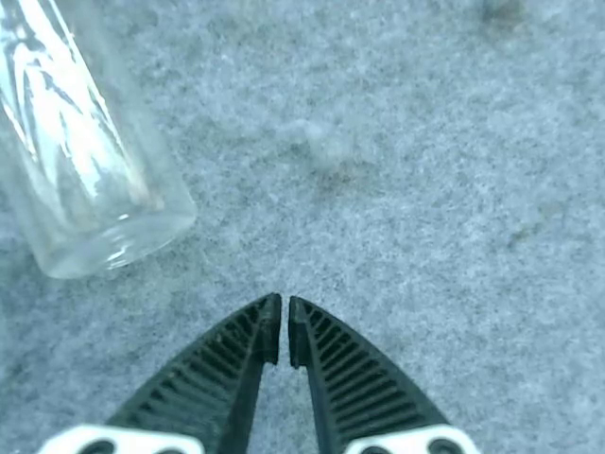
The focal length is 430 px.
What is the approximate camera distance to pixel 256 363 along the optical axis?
0.104 m

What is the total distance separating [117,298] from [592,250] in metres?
0.154

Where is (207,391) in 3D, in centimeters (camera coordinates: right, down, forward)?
(-2.2, 3.4, 8.8)

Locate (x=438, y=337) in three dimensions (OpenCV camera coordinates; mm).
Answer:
(39, 35, 136)

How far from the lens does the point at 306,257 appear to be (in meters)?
0.138

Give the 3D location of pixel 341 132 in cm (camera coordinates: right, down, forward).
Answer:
(0.9, -3.2, 14.4)

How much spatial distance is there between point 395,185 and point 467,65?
1.98 inches

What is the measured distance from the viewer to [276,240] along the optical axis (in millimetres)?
139

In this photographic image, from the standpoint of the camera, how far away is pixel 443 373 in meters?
0.134

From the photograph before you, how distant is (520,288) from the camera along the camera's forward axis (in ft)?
0.454

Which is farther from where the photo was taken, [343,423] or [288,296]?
[288,296]

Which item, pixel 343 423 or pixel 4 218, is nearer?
pixel 343 423

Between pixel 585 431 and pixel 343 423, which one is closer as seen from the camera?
pixel 343 423

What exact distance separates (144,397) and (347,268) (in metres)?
0.073

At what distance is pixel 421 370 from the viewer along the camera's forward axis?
13.4cm

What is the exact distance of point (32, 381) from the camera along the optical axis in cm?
13.0

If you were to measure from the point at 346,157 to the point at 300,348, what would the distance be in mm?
66

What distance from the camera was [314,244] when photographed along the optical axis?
139mm

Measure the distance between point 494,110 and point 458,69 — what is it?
0.019 m

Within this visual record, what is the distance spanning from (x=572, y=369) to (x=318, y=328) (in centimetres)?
8.7

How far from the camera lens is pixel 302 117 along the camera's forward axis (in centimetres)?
14.5
